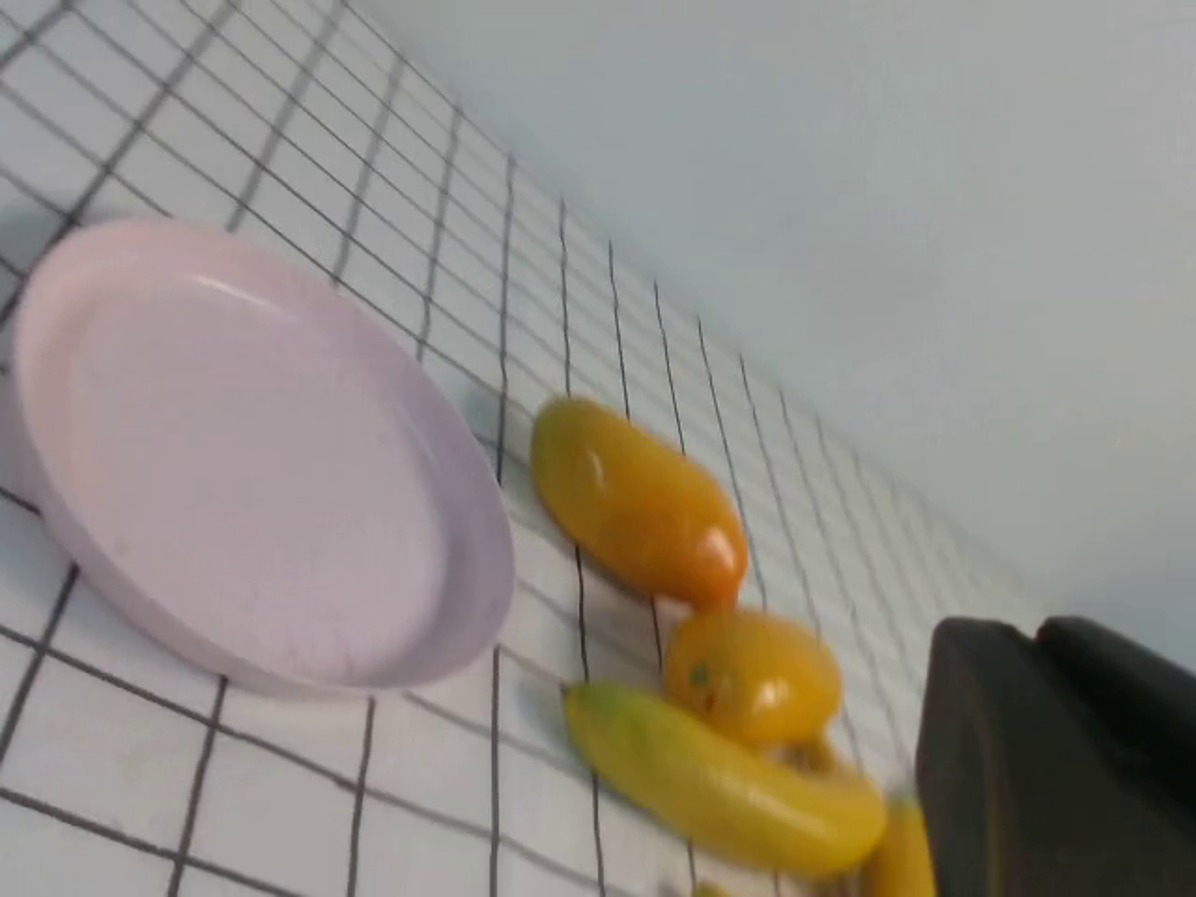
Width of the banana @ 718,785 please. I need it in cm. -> 3.7 centimeters
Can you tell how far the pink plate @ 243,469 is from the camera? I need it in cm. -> 36.6 centimeters
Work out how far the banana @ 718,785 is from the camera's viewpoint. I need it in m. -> 0.392 meters
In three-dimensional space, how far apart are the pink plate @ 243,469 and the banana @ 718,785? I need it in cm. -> 19.3 centimeters
